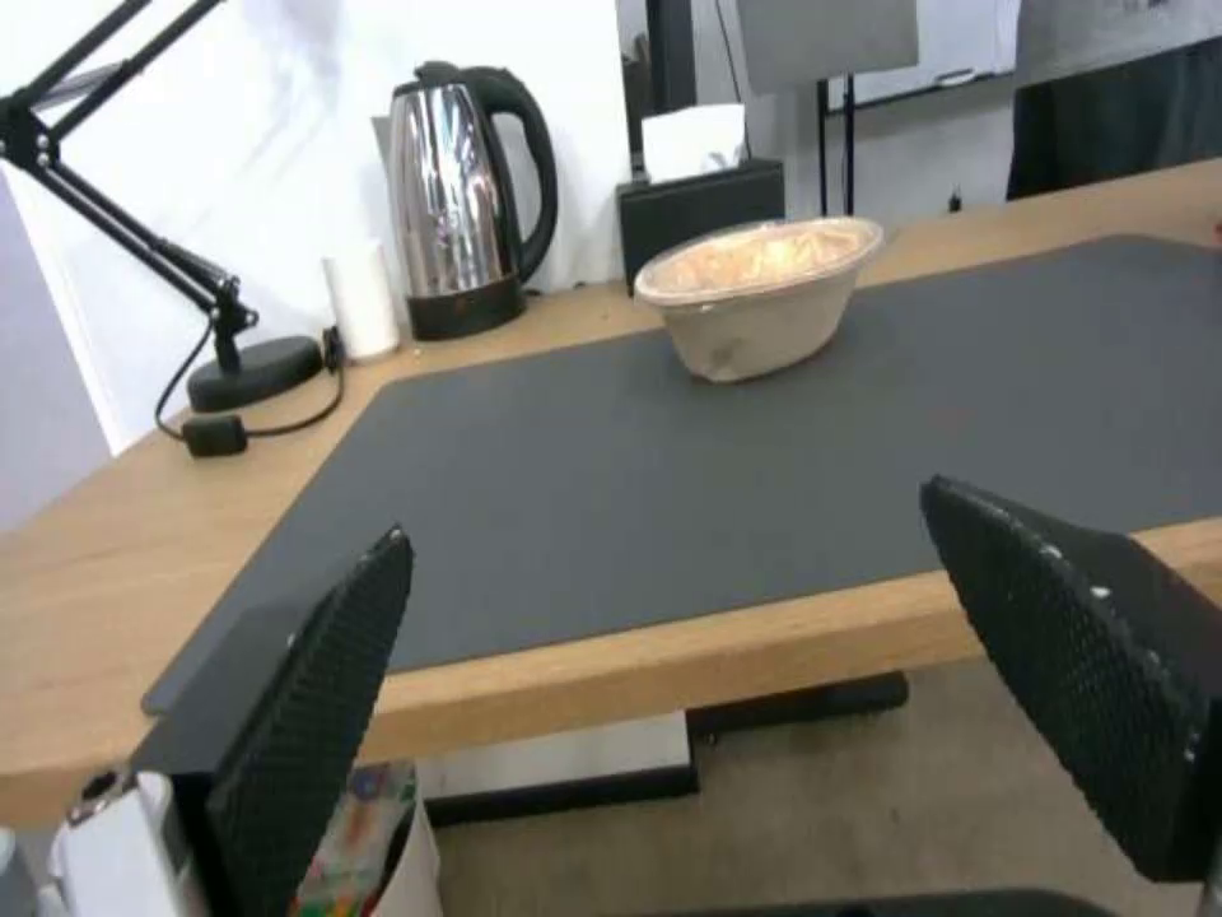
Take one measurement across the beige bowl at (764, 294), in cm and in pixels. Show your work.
Actual size ≈ 15.5 cm
Edge pixels: (665, 328), (873, 259)
Apparent size = √((873 - 665)² + (328 - 259)²) = 219 px
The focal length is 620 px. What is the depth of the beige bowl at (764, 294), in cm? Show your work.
Distance from the camera = focal length × actual size / apparent size = 620 × 15.5 / 219 = 43.9 cm
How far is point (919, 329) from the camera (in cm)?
51.8
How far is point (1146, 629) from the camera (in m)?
0.08
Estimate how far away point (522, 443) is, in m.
0.45
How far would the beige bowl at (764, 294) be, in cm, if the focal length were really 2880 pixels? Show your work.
Distance from the camera = focal length × actual size / apparent size = 2880 × 15.5 / 219 = 203.8 cm
